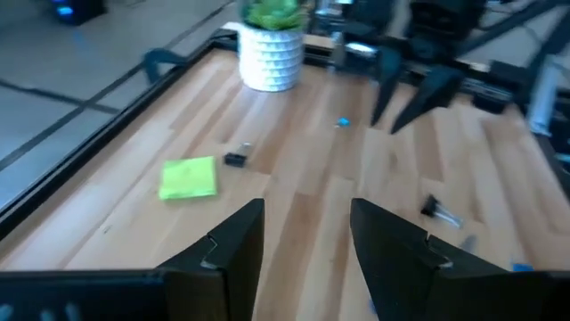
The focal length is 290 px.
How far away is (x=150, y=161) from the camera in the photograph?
45.3cm

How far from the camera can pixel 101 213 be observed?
0.38m

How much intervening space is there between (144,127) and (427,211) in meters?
0.48

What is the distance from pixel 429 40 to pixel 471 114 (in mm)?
385

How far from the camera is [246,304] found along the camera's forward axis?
76 millimetres

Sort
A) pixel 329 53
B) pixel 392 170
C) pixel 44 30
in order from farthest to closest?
pixel 44 30 → pixel 329 53 → pixel 392 170

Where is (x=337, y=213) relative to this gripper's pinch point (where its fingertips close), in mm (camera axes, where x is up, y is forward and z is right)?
(-51, 293, 61)

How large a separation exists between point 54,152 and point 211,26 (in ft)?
6.74

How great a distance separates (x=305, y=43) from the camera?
762 mm

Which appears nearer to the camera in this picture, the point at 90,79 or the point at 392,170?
the point at 392,170

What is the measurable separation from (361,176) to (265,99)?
26.1 centimetres

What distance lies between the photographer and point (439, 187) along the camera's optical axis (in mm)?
446

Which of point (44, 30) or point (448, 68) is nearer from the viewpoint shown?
point (448, 68)

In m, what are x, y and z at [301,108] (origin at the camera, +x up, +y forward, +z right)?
(0.109, 0.578, 0.029)

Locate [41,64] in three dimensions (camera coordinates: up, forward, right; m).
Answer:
(0.814, 2.369, -2.036)

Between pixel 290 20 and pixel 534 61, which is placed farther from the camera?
pixel 534 61

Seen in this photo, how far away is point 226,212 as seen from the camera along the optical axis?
0.39 m

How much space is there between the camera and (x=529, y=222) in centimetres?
40.7

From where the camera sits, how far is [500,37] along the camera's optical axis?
0.59 metres

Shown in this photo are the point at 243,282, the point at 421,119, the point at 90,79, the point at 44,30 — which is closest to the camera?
the point at 243,282

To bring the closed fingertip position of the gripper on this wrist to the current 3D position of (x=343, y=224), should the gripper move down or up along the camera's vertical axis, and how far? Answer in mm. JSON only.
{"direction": "down", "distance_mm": 64}

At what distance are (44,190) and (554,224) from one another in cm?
71.5

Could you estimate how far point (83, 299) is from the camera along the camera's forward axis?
3.5 centimetres

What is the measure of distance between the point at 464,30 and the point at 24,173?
2.08 metres

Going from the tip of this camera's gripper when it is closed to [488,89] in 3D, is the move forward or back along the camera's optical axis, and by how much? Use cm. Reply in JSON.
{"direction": "forward", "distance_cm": 17.3}

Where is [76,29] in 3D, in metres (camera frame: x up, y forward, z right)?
(1.322, 2.839, -2.096)

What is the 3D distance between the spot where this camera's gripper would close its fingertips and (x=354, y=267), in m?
0.27
